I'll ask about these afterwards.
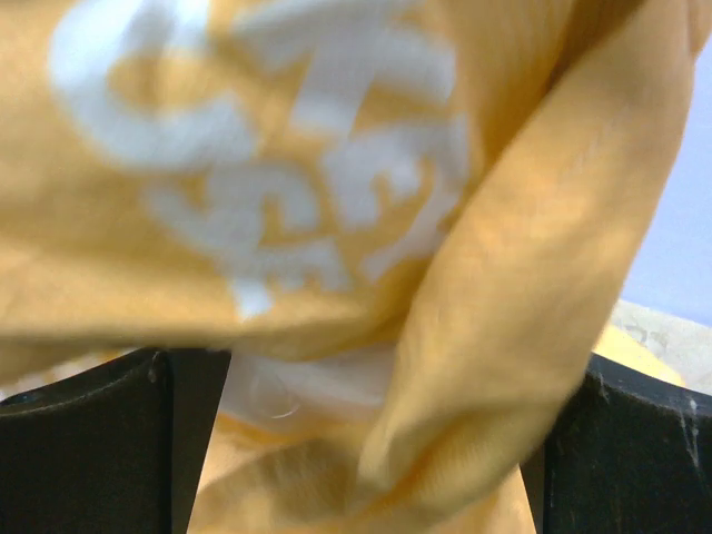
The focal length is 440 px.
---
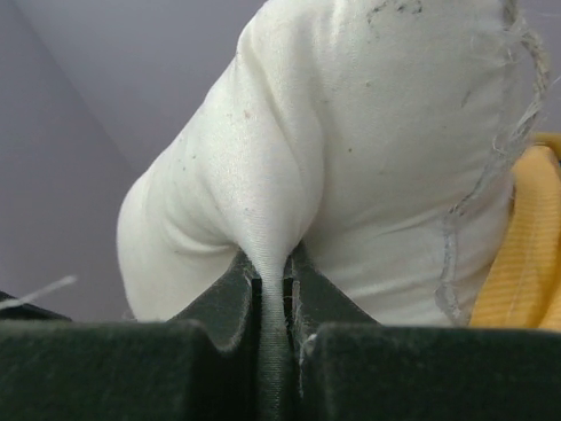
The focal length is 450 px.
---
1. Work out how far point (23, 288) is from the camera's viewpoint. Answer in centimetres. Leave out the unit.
72
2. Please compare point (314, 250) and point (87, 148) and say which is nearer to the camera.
point (314, 250)
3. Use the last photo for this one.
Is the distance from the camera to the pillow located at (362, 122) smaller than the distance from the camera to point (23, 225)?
yep
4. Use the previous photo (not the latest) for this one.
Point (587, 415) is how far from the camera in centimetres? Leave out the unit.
8
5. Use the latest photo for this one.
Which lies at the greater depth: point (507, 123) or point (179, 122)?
point (179, 122)
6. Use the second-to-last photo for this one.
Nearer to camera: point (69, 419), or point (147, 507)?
point (69, 419)
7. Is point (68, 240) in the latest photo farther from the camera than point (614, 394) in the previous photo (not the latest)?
yep
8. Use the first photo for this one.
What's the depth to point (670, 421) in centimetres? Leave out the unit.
6
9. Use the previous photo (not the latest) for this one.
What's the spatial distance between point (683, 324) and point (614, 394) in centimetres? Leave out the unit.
56
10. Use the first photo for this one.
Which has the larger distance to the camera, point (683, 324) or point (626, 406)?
point (683, 324)
